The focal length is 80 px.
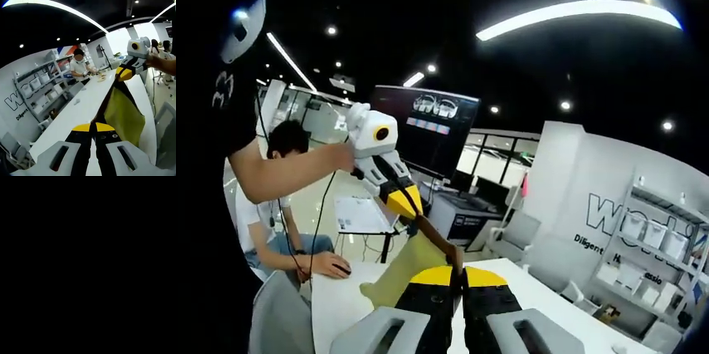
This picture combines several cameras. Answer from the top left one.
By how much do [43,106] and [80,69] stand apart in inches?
60.64

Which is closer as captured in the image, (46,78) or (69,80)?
(46,78)

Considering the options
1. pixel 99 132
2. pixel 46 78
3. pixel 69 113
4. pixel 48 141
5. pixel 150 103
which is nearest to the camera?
pixel 99 132

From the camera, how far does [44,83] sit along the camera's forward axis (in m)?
1.99

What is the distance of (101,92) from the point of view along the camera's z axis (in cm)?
112.4

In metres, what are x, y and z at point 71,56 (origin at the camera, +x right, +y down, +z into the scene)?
(-0.764, -1.439, 3.295)

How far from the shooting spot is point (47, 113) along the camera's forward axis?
7.664 ft

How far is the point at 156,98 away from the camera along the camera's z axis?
1.26 meters

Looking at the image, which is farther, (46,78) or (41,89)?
(41,89)

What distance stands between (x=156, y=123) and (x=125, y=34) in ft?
18.98

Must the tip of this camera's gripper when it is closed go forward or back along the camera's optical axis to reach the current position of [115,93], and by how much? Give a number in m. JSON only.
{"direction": "forward", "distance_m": 0.066}

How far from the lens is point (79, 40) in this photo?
4.57 meters

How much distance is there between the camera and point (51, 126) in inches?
34.46

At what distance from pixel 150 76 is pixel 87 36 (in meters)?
4.54

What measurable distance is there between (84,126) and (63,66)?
3.16 metres

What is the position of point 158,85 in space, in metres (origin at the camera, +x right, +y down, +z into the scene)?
(1.994, -0.075, 1.528)

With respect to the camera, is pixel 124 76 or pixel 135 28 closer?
pixel 124 76

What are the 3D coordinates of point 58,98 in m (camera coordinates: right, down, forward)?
(-1.159, 0.425, 2.914)

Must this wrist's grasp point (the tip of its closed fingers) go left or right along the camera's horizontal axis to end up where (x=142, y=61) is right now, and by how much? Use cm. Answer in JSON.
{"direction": "right", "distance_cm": 16.7}

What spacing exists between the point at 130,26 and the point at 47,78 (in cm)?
594.9

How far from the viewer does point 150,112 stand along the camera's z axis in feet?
1.42

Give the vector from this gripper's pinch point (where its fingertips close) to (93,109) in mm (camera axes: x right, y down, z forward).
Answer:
(58, 195, 722)

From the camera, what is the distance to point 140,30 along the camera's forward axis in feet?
10.74

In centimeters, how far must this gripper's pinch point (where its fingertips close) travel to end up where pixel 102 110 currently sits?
2.9

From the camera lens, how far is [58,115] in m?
1.07

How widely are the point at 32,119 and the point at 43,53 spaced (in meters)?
2.60

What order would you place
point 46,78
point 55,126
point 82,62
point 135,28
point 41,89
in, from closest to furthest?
1. point 55,126
2. point 82,62
3. point 46,78
4. point 41,89
5. point 135,28
